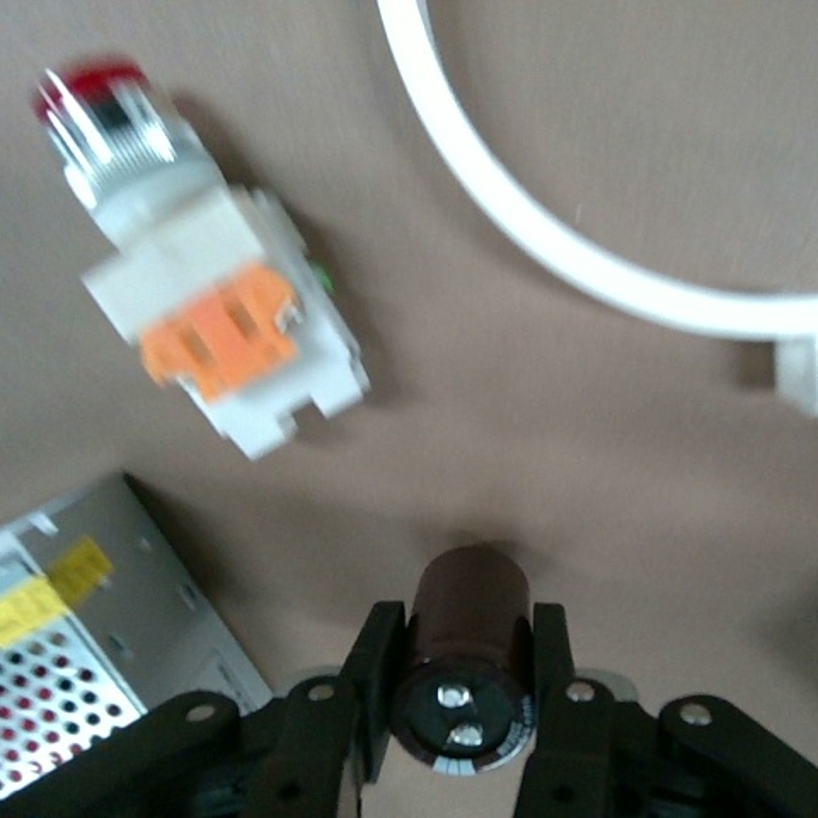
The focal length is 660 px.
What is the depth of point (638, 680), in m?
0.190
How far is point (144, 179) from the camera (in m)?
0.128
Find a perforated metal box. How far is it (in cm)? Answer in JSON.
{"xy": [79, 656], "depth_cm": 14.4}
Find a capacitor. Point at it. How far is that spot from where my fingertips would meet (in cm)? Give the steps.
Where the fingertips would meet: pixel (466, 666), depth ~ 16.4 cm
Capacitor: pixel (466, 656), depth ~ 12.9 cm
Forward = object depth - fingertip depth = 12.9 - 16.4 = -3.5 cm
Right of the fingertips ~ 0.2 cm
Down from the fingertips ~ -1.5 cm
Distance = sqrt(forward**2 + right**2 + down**2) = sqrt((-3.5)**2 + 0.2**2 + (-1.5)**2) = 3.8 cm
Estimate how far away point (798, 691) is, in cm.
19.0
